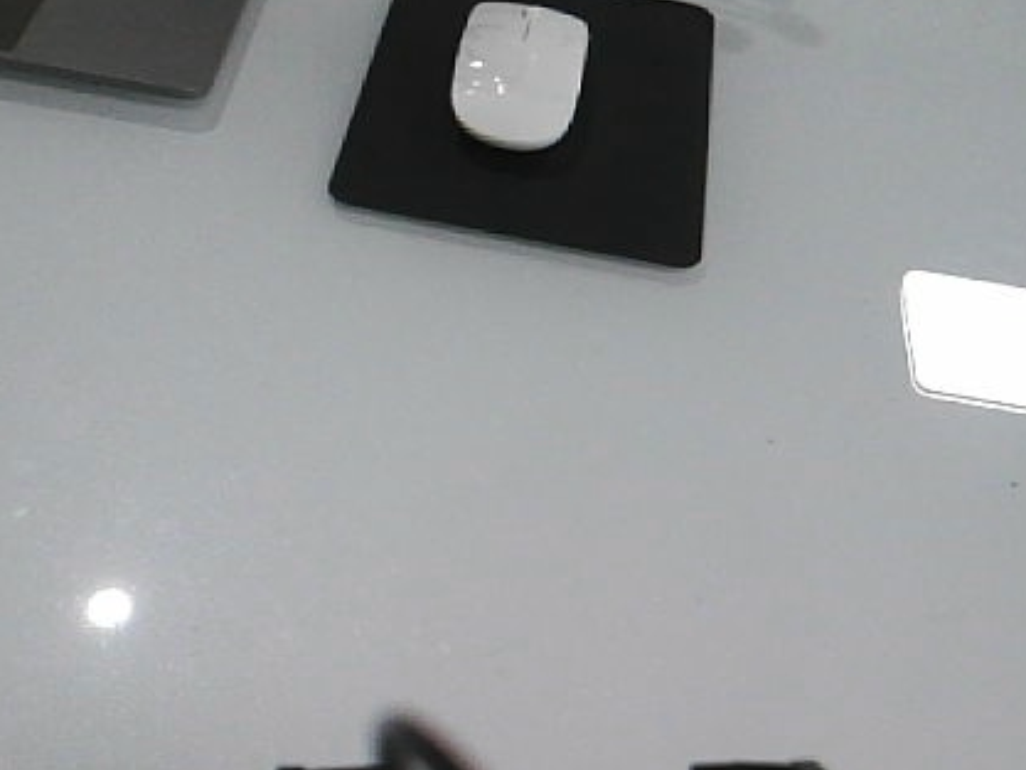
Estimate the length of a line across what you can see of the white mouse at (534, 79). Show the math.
Physical span ≈ 5.7 cm
Edge pixels: (456, 64), (579, 89)
Apparent span = √((579 - 456)² + (89 - 64)²) = 126 px
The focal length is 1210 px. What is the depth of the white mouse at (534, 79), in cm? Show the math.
Depth = focal length · physical span / apparent span = 1210 · 5.7 / 126 = 54.7 cm
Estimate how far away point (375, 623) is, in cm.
40.1
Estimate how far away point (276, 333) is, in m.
0.472
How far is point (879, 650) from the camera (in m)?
0.424
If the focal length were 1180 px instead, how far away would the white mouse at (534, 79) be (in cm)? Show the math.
Depth = focal length · physical span / apparent span = 1180 · 5.7 / 126 = 53.4 cm
